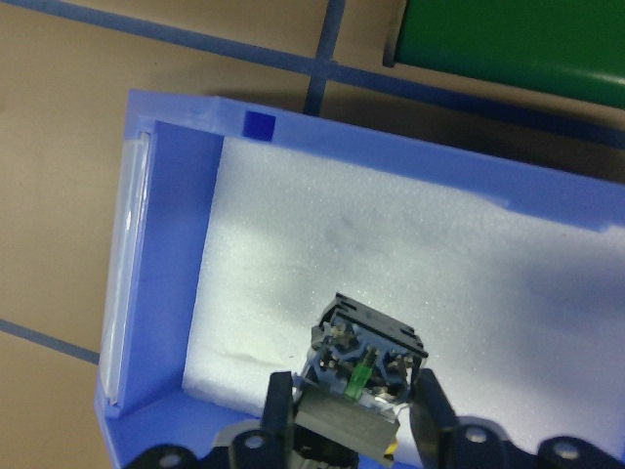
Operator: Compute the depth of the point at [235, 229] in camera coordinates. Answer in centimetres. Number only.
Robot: 27.2
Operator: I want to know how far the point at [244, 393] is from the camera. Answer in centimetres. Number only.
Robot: 28.8
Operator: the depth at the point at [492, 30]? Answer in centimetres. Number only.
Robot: 18.9
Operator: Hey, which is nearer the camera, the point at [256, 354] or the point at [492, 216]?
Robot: point at [492, 216]
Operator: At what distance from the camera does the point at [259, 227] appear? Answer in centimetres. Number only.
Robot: 26.9
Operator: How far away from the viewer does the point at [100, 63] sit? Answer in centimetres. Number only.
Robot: 30.1
